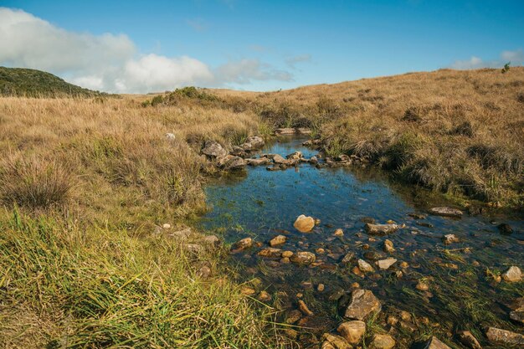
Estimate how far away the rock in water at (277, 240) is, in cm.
513.7
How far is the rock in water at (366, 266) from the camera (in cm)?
431.2
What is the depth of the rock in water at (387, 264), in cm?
439.3
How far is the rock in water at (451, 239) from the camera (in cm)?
516.4
